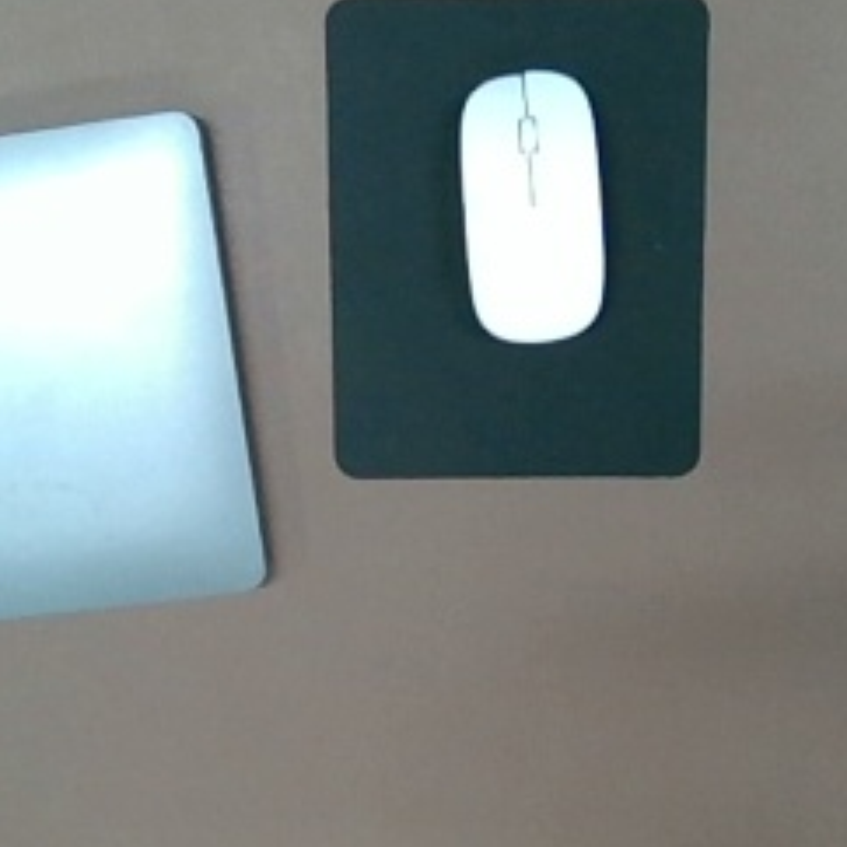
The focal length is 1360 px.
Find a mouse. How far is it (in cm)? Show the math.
Position in the image: (530, 124)
Opposite edges: (524, 71), (542, 343)
Apparent size = √((542 − 524)² + (343 − 71)²) = 273 px
Actual size ≈ 11.4 cm
Depth = focal length × actual size ÷ apparent size = 1360 × 11.4 ÷ 273 = 56.8 cm
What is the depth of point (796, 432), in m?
0.610
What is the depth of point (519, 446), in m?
0.613
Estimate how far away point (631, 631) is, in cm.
62.7
